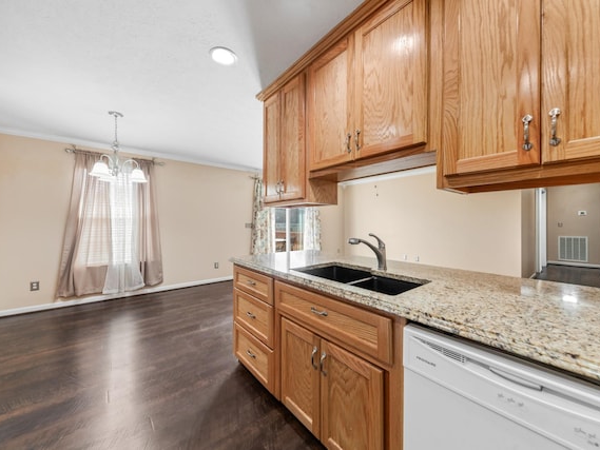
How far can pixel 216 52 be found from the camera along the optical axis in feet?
5.99

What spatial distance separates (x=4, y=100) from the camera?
8.54ft

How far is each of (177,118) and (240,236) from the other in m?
2.82

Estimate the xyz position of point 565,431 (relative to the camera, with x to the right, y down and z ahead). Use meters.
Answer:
(0.62, 0.48, 0.55)

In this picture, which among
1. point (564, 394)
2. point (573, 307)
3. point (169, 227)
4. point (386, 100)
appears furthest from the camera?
point (169, 227)

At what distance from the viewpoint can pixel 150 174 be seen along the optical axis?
4.33 metres

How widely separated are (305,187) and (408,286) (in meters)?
0.97

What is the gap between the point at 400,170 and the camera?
1592 mm

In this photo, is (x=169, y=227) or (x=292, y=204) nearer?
(x=292, y=204)

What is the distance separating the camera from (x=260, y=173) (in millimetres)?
5543

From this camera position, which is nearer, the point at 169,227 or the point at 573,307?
the point at 573,307

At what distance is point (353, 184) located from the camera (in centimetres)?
676

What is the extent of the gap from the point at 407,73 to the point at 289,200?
3.80 ft

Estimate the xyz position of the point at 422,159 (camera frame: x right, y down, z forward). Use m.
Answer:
(0.69, -0.37, 1.35)

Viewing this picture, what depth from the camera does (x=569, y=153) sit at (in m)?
0.78

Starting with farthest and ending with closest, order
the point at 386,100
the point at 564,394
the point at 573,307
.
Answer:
1. the point at 386,100
2. the point at 573,307
3. the point at 564,394

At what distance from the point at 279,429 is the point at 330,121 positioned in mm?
1951

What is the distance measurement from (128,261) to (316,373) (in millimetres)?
4043

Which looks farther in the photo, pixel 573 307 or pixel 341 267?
pixel 341 267

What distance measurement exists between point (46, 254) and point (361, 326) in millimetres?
4540

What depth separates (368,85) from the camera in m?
1.37

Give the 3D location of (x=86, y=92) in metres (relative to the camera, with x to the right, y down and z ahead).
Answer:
(-1.98, -1.24, 2.40)

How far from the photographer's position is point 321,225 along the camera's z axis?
6480 millimetres
